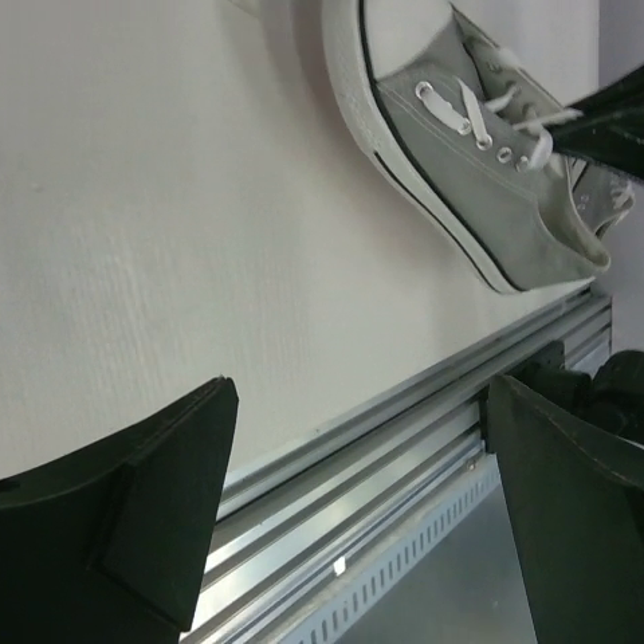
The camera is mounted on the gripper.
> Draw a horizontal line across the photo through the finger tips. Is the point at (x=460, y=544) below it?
yes
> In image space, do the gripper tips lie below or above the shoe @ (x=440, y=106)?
below
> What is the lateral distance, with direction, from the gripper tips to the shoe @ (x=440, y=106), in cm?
4.2 to the right
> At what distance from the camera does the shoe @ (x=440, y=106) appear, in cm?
28.0
